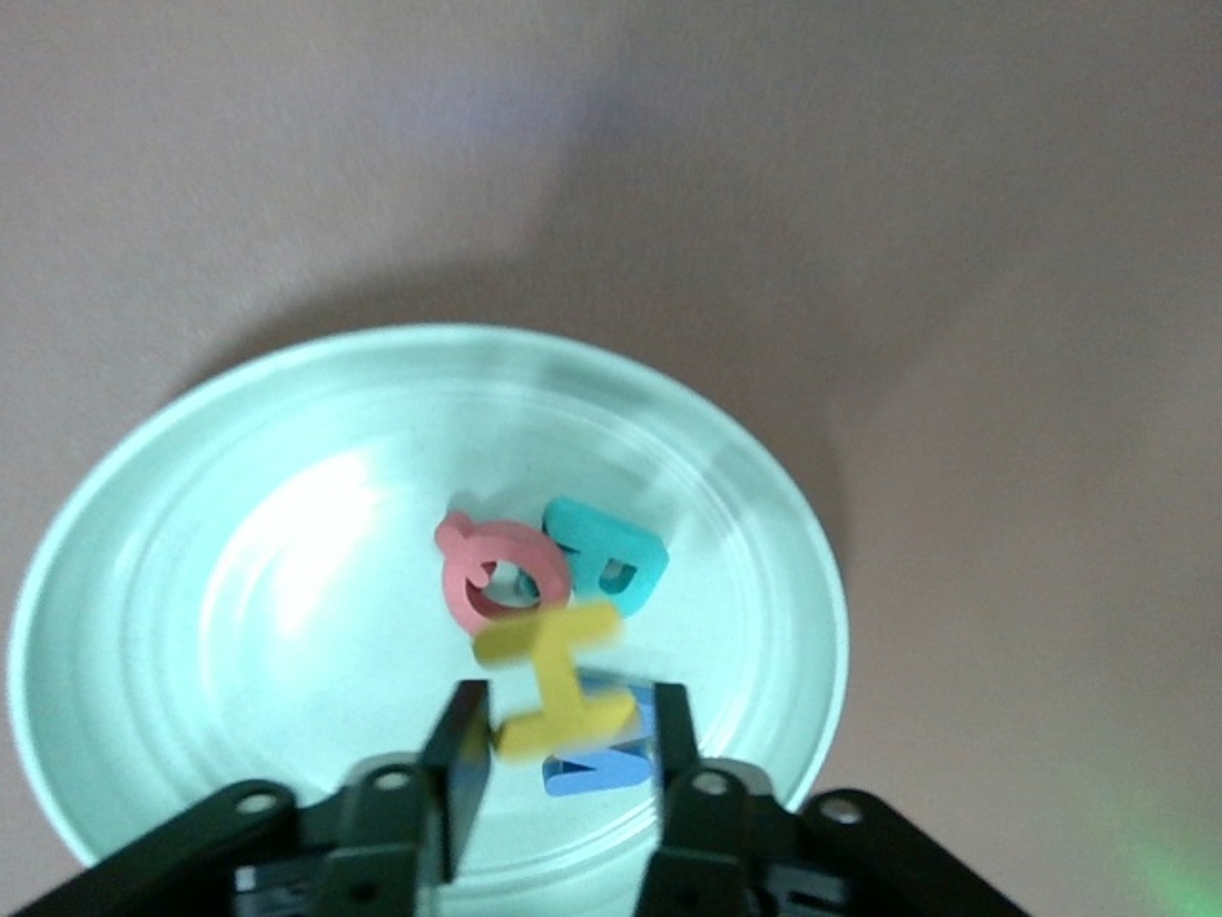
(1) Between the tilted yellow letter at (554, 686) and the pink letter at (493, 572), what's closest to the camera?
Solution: The tilted yellow letter is nearer.
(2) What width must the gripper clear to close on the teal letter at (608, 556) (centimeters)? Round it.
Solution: 2 cm, roughly.
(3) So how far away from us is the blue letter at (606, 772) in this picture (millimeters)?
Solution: Depth: 217 mm.
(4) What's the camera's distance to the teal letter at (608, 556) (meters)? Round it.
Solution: It's about 0.19 m away.
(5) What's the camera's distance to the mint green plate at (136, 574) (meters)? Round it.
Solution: It's about 0.18 m away.
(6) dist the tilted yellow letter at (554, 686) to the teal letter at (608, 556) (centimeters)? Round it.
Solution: I get 5 cm.
